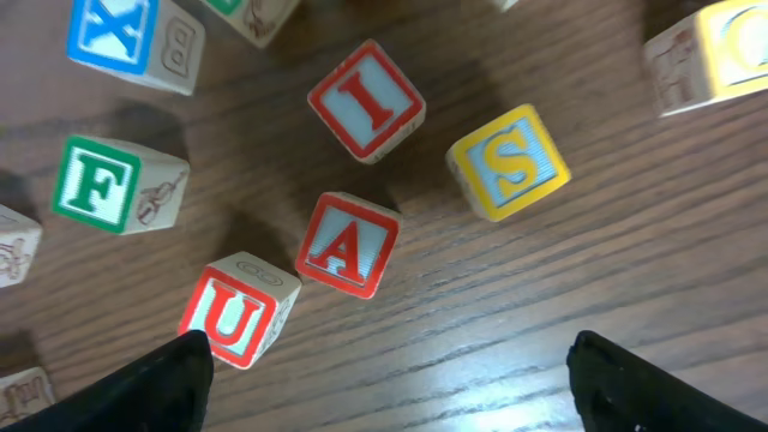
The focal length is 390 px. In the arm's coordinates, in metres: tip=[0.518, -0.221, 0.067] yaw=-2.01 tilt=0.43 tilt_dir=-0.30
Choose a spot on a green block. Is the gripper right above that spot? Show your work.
Green block: at (100, 169)
Going straight down, the gripper lands at: (394, 290)
Offset right in the image: about -0.107 m
Offset up in the image: about 0.048 m
Image right, in the arm's axes = (cos(yaw), sin(yaw)) = (cos(-2.01), sin(-2.01)) = (-0.425, -0.905)
Image up, in the arm's axes = (-sin(yaw), cos(yaw)) = (0.905, -0.425)
Move = offset right * image right + offset up * image up = -0.107 * (-0.425, -0.905) + 0.048 * (0.905, -0.425) = (0.089, 0.076) m
Goal = tip + move = (0.518, -0.221) + (0.089, 0.076) = (0.607, -0.145) m
Distance to move = sqrt(0.089^2 + 0.076^2) = 0.117 m
Lined up (within 0.02 m)? 0.117 >= 0.02, so no
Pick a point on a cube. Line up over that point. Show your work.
Cube: at (121, 185)
Going straight down, the gripper lands at: (394, 290)
Offset right in the image: about -0.098 m
Offset up in the image: about 0.042 m
Image right, in the arm's axes = (cos(yaw), sin(yaw)) = (cos(-2.01), sin(-2.01)) = (-0.425, -0.905)
Image up, in the arm's axes = (-sin(yaw), cos(yaw)) = (0.905, -0.425)
Move = offset right * image right + offset up * image up = -0.098 * (-0.425, -0.905) + 0.042 * (0.905, -0.425) = (0.080, 0.071) m
Goal = tip + move = (0.518, -0.221) + (0.080, 0.071) = (0.598, -0.150) m
Distance to move = sqrt(0.080^2 + 0.071^2) = 0.107 m
Lined up to begin with (within 0.02 m)? 0.107 >= 0.02, so no
